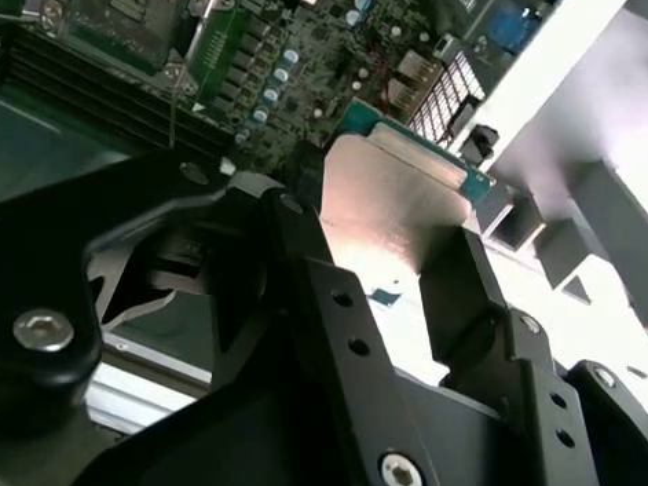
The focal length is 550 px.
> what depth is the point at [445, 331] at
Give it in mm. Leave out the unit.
135
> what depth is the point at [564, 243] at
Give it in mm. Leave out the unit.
376
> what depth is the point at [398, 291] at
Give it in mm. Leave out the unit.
161
